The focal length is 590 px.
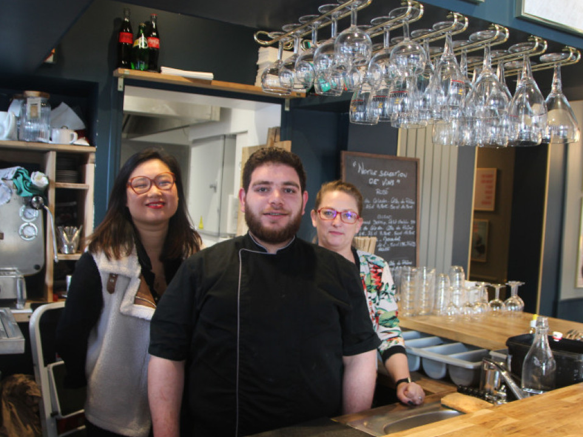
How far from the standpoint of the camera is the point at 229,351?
68.5 inches

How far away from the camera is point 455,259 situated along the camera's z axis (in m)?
5.04

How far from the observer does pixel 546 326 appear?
1925 mm

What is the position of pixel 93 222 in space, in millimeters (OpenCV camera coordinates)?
(-1290, 27, 3979)

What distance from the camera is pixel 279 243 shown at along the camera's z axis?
183 cm

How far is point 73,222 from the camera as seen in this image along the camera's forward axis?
4196mm

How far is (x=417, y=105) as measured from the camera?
7.10ft

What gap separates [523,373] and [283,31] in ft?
5.03

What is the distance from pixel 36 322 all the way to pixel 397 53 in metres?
1.65

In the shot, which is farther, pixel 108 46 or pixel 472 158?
pixel 472 158

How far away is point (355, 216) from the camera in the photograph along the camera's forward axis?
246 centimetres

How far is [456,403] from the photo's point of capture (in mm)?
1824

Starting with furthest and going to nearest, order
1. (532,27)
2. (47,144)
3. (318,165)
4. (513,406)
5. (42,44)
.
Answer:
(318,165), (47,144), (42,44), (532,27), (513,406)

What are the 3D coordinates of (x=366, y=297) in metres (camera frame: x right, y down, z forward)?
(0.31, 0.32, 2.41)

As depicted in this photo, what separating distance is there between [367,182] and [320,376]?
2.72 m

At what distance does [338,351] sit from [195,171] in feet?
16.5

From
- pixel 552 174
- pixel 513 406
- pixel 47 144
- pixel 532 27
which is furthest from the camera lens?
pixel 552 174

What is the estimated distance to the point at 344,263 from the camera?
1.90m

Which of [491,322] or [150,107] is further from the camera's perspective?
[150,107]

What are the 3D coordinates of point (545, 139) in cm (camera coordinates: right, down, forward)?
(108, -34, 247)

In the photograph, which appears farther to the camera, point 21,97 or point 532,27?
point 21,97

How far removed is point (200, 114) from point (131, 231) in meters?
3.78

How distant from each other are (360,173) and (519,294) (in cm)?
253
